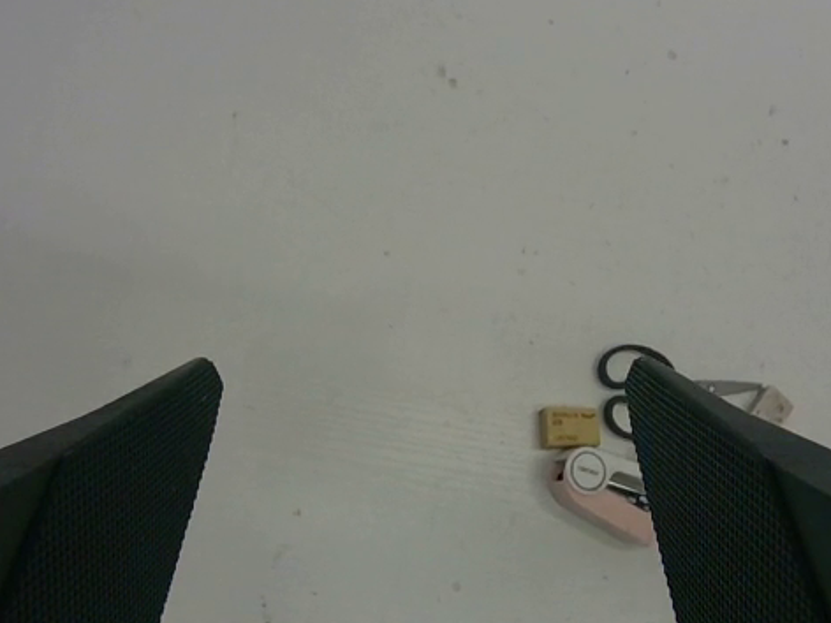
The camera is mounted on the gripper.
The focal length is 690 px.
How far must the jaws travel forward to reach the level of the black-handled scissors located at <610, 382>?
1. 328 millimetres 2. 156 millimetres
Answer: 2
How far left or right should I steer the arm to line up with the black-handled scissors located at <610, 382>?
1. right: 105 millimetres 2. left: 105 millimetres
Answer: 1
